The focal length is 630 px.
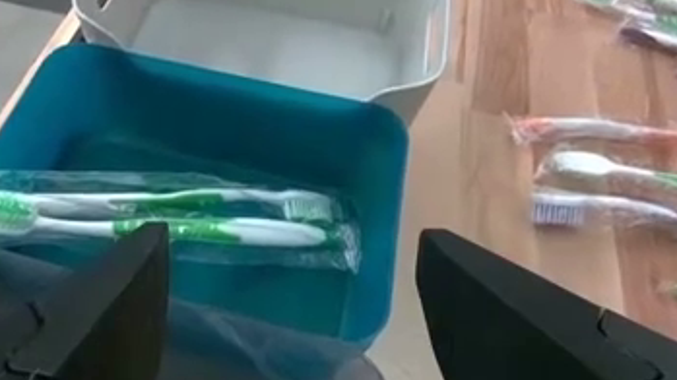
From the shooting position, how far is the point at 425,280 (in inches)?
4.22

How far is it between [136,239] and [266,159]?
0.245 metres

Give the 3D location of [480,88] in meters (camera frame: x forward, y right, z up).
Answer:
(0.432, 0.092, 0.068)

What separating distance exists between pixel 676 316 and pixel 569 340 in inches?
12.47

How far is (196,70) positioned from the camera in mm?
313

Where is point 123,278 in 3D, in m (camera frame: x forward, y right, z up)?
(0.080, -0.028, -0.012)

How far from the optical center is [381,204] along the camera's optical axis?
1.010 feet

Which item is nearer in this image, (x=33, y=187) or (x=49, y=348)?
(x=49, y=348)

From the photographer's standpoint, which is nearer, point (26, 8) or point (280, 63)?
point (280, 63)

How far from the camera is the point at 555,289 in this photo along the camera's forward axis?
0.086m

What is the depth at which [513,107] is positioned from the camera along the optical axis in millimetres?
425

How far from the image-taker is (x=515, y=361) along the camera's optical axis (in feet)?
0.268

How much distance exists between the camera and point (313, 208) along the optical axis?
33.2cm

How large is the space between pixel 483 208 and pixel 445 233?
0.274m

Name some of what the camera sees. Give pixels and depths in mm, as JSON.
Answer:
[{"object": "adjacent teal bin", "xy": [198, 134], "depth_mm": 337}]

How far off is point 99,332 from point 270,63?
35.6 cm

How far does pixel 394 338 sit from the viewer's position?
0.316m

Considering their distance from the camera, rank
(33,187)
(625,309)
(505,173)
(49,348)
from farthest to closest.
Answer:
(505,173)
(625,309)
(33,187)
(49,348)
